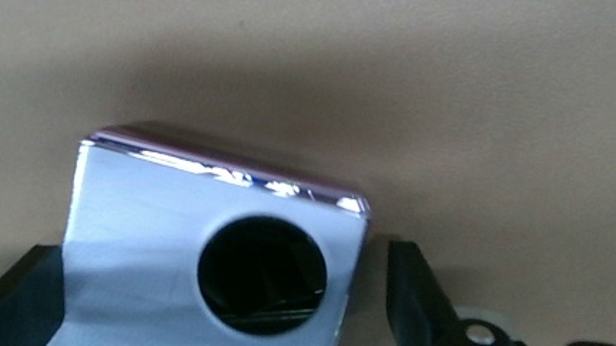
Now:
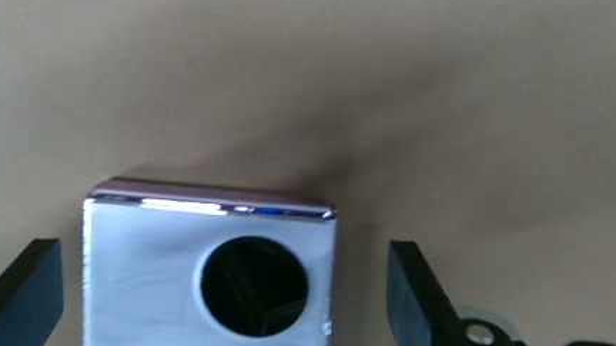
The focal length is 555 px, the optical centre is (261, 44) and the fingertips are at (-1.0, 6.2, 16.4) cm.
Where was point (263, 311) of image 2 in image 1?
[260, 310]
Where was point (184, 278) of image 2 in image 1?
[181, 252]
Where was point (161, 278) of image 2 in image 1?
[155, 247]
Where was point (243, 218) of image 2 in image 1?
[259, 192]
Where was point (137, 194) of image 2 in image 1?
[140, 144]
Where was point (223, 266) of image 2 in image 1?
[227, 250]
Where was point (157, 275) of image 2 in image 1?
[150, 243]
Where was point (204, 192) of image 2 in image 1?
[217, 155]
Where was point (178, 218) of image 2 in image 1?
[184, 179]
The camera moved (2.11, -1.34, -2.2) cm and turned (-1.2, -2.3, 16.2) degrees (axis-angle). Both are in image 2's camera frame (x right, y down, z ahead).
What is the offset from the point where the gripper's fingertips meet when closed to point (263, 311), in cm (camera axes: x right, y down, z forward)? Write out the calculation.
In image 1: (260, 310)
Lens distortion: small
Without the rotation = (260, 310) rotated by (1.2, 2.3, -16.2) degrees = (354, 284)
Disparity in x = 354 - 263 = 91 px
Pixels from centre = 354 - 261 = 93 px
Depth = (focal length × move right - pixels from centre × move ahead) / disparity = (555 × 2.11 - 93 × (-2.2)) / 91 = (1171.05 - (-204.6)) / 91 = 1375.65 / 91 = 15.1 cm
Right of the camera = (x - centre x) × depth / focal length = (263 - 261) × 15.1 / 555 = 0.1 cm
Down from the camera = (y - centre y) × depth / focal length = (311 - 44) × 15.1 / 555 = 7.3 cm
From the fingertips = (right, down, depth) - fingertips = (0.1, 7.3, 15.1) - (-1.0, 6.2, 16.4) = (1.1, 1.1, -1.3) cm
Between the fingers? maybe
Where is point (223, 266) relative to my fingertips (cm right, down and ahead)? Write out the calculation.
In image 1: (227, 250)
Lens distortion: small
Without the rotation = (227, 250) rotated by (1.2, 2.3, -16.2) degrees = (306, 235)
Disparity in x = 306 - 223 = 83 px
Pixels from centre = 306 - 261 = 45 px
Depth = (focal length × move right - pixels from centre × move ahead) / disparity = (555 × 2.11 - 45 × (-2.2)) / 83 = (1171.05 - (-99)) / 83 = 1270.05 / 83 = 15.3 cm
Right of the camera = (x - centre x) × depth / focal length = (223 - 261) × 15.3 / 555 = -1.0 cm
Down from the camera = (y - centre y) × depth / focal length = (266 - 44) × 15.3 / 555 = 6.1 cm
From the fingertips = (right, down, depth) - fingertips = (-1.0, 6.1, 15.3) - (-1.0, 6.2, 16.4) = (0.0, -0.1, -1.1) cm
Between the fingers? yes
